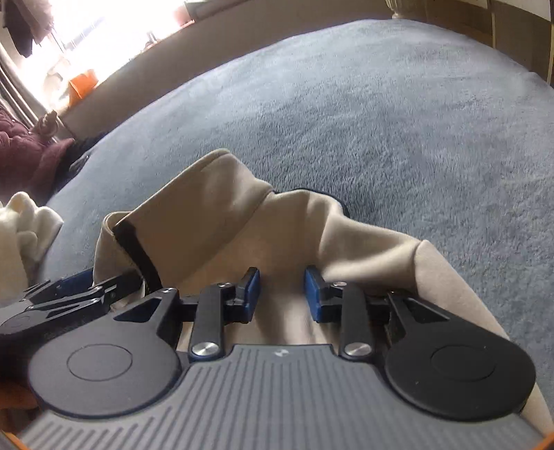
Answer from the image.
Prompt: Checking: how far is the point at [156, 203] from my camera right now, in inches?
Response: approximately 5.9 in

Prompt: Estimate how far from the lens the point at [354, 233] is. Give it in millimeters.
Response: approximately 119 mm

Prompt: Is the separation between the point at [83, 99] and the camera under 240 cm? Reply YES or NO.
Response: YES

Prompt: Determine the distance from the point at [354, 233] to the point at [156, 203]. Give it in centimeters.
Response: approximately 11.7 cm

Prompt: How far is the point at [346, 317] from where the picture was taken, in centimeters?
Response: approximately 7.3 cm

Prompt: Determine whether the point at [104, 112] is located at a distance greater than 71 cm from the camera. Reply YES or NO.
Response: YES

